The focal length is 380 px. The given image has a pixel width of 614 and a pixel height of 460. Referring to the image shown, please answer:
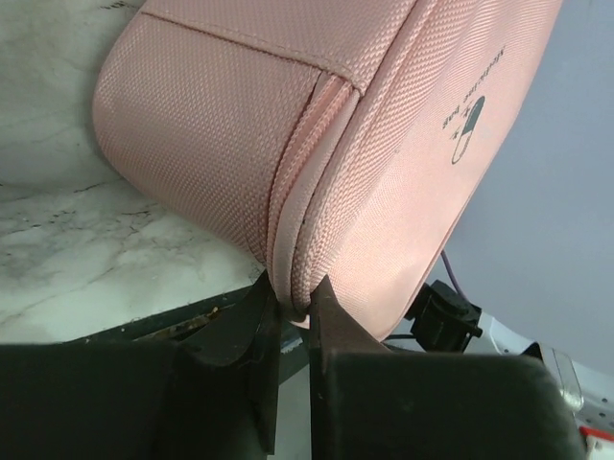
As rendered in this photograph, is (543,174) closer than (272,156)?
No

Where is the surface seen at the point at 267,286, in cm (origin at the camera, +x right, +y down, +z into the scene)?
(-1.3, 1.6, 12.0)

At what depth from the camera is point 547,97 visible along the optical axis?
685 mm

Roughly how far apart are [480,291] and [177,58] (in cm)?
81.1

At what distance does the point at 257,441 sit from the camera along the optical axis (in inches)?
3.19

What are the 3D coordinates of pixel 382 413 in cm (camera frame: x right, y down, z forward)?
(0.6, 1.5, 3.1)

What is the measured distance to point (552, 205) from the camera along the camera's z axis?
70.1 cm

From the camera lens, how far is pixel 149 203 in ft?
0.580

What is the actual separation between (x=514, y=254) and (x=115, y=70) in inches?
31.09

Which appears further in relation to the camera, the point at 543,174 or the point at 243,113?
the point at 543,174

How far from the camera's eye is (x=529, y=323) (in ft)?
2.449

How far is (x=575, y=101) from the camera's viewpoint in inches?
26.20

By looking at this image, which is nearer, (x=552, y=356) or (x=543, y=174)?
(x=552, y=356)

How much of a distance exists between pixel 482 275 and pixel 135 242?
75.6 cm

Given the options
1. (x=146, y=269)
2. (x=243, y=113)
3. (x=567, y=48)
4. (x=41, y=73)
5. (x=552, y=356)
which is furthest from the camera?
(x=567, y=48)

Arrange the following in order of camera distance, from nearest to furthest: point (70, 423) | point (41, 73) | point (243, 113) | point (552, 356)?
point (70, 423) → point (243, 113) → point (41, 73) → point (552, 356)

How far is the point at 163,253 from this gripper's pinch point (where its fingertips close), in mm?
86

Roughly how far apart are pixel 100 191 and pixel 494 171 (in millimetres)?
754

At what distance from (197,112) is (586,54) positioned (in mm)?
806

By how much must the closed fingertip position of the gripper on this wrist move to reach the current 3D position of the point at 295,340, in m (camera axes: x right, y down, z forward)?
(-0.009, 0.093, 0.246)

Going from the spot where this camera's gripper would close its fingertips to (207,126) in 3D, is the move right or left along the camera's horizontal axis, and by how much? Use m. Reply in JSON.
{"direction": "left", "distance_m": 0.021}

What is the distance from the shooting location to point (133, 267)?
0.185 meters

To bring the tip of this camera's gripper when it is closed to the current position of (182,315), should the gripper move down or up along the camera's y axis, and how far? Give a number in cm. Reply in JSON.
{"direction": "down", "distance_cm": 3.3}

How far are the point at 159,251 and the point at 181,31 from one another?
118 millimetres

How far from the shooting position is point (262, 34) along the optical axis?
96 millimetres

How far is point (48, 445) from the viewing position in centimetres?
2.9

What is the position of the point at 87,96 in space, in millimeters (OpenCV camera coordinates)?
(-80, -50, 135)
